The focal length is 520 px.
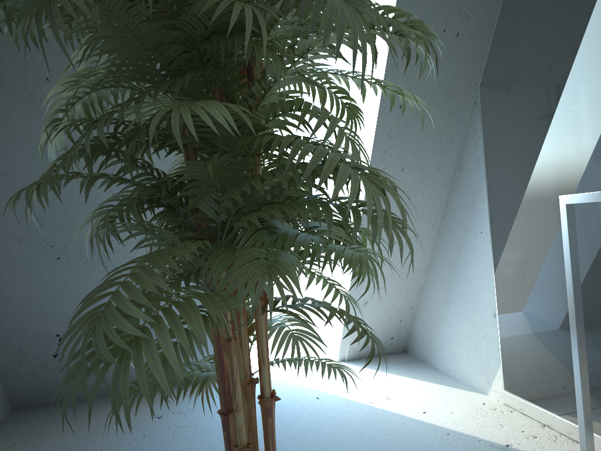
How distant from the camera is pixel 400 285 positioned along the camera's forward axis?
9.37 ft

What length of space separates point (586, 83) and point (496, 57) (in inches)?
19.8

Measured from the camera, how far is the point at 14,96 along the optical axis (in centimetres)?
182

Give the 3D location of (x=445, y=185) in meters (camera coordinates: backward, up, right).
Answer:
(-2.52, 0.19, 0.70)

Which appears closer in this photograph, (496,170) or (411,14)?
(411,14)

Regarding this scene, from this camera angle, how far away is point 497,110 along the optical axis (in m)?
2.11

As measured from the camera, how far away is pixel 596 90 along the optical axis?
1.62 m

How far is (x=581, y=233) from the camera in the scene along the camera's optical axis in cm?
173

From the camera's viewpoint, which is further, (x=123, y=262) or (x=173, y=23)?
(x=123, y=262)

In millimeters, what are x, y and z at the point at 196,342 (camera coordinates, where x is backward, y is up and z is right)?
(-991, -223, -198)

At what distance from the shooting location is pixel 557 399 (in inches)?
75.0

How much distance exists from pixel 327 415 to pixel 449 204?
1.15 meters

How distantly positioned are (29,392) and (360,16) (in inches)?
107

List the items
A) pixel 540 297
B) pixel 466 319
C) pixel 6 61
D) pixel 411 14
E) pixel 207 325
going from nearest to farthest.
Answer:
pixel 207 325
pixel 411 14
pixel 6 61
pixel 540 297
pixel 466 319

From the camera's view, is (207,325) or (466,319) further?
(466,319)

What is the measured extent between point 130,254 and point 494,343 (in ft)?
5.42

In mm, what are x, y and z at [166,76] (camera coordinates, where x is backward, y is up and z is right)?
(-1067, 305, -274)

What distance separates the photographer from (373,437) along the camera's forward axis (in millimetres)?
2006

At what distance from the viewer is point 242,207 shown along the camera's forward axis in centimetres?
102

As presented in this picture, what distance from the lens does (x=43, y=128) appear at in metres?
1.11

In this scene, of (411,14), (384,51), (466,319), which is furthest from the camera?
(466,319)

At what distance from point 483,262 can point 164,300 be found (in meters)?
1.81

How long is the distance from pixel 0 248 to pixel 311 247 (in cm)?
174
